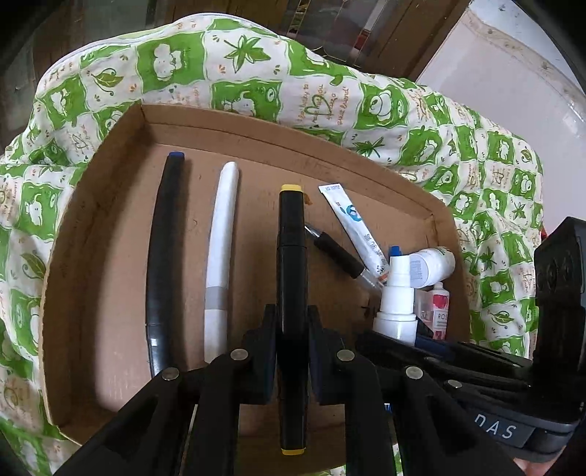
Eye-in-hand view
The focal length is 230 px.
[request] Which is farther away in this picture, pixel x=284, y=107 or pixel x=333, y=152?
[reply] Pixel x=333, y=152
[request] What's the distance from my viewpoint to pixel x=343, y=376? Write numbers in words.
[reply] Seven centimetres
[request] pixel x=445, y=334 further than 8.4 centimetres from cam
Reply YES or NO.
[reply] YES
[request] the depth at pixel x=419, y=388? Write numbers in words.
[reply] Six centimetres
